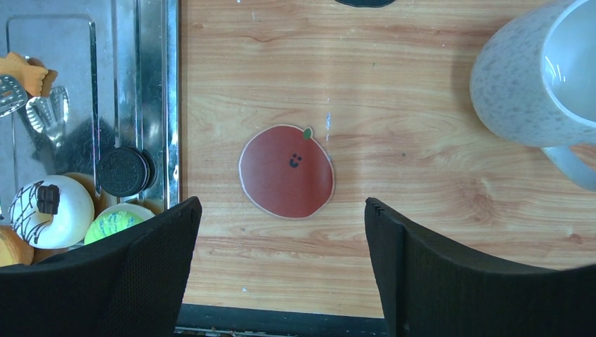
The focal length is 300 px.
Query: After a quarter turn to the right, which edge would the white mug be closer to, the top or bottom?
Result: bottom
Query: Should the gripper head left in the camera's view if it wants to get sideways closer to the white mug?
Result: no
